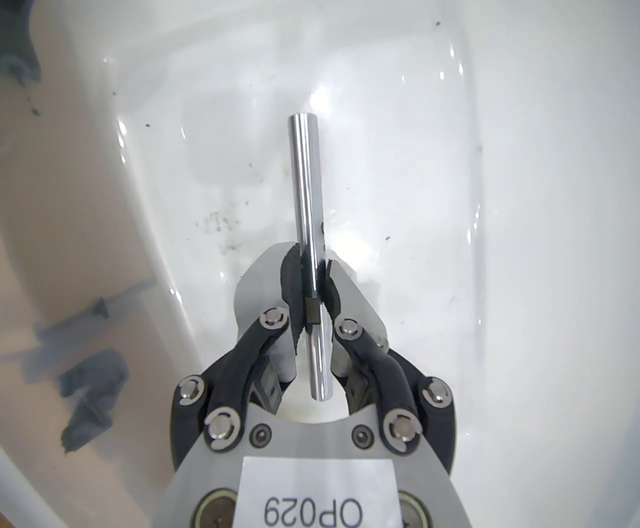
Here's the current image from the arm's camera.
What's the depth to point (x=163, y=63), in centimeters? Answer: 10.8
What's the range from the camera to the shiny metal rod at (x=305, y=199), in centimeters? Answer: 11.0
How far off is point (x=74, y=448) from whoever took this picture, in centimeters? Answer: 7.5
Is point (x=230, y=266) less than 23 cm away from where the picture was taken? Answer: Yes.
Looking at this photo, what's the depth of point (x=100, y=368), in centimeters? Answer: 9.3
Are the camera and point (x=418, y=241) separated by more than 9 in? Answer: No.
